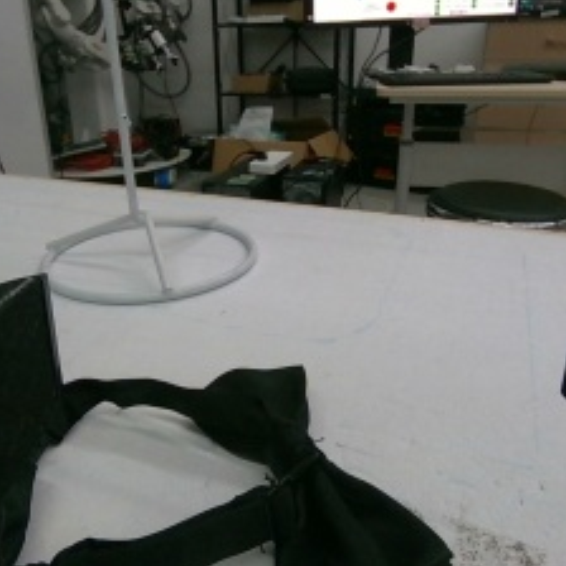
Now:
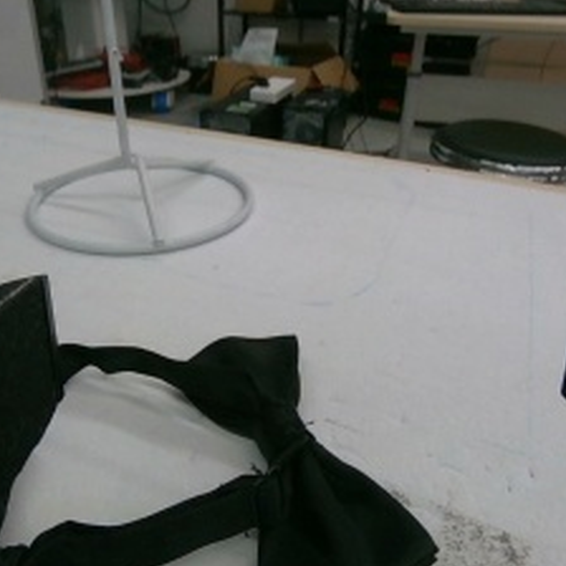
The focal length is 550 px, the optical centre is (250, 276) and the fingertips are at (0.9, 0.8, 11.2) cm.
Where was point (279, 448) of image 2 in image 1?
[291, 464]
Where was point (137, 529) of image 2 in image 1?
[155, 541]
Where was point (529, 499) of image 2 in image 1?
[541, 510]
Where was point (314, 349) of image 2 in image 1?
[321, 381]
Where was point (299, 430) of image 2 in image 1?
[309, 447]
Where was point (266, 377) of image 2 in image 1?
[276, 402]
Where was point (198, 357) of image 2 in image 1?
[209, 387]
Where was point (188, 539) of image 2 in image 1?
[204, 552]
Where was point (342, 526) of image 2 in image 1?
[356, 535]
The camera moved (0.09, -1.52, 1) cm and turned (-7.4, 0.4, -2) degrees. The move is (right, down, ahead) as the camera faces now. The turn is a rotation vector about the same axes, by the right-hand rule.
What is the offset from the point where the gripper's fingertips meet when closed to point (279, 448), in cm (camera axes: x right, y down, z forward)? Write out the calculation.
Same point in image 1: (291, 464)
Lens distortion: small
Without the rotation = (291, 464) rotated by (7.4, -0.4, 2) degrees = (281, 389)
Shift in y = 389 - 448 = -59 px
Pixels from centre = 389 - 276 = 113 px
Depth = (focal length * move down - pixels from centre * move ahead) / shift = (550 * (-1.52) - 113 * 1) / (-59) = (-836 - 113) / (-59) = -949 / (-59) = 16.1 cm
Right of the camera = (x - centre x) * depth / focal length = (279 - 250) * 16.1 / 550 = 0.8 cm
Down from the camera = (y - centre y) * depth / focal length = (448 - 276) * 16.1 / 550 = 5.0 cm
From the fingertips = (right, down, depth) - fingertips = (0.8, 5.0, 16.1) - (0.9, 0.8, 11.2) = (-0.1, 4.2, 4.9) cm
Would closing now pinch that exact spot? no
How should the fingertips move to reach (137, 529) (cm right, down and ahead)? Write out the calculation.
Same point in image 1: (155, 541)
Lens distortion: small
Without the rotation = (155, 541) rotated by (7.4, -0.4, 2) degrees = (148, 455)
Shift in y = 455 - 529 = -74 px
Pixels from centre = 455 - 276 = 179 px
Depth = (focal length * move down - pixels from centre * move ahead) / shift = (550 * (-1.52) - 179 * 1) / (-74) = (-836 - 179) / (-74) = -1015 / (-74) = 13.7 cm
Right of the camera = (x - centre x) * depth / focal length = (137 - 250) * 13.7 / 550 = -2.8 cm
Down from the camera = (y - centre y) * depth / focal length = (529 - 276) * 13.7 / 550 = 6.3 cm
From the fingertips = (right, down, depth) - fingertips = (-2.8, 6.3, 13.7) - (0.9, 0.8, 11.2) = (-3.7, 5.5, 2.5) cm
Would closing now pinch that exact spot? no
